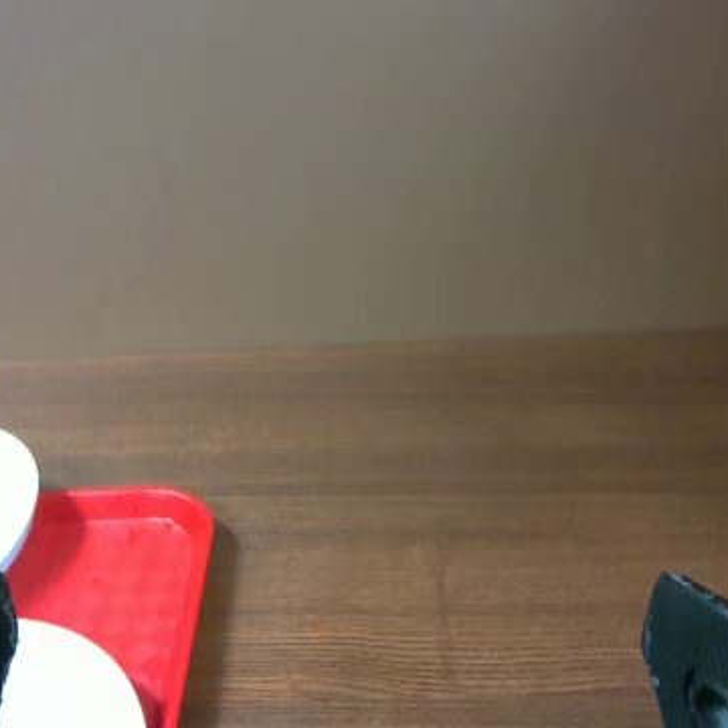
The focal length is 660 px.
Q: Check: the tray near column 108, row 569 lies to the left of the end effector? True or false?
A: True.
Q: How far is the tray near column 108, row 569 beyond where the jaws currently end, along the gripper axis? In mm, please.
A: Approximately 209 mm.
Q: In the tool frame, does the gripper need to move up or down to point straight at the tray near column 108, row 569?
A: Down.
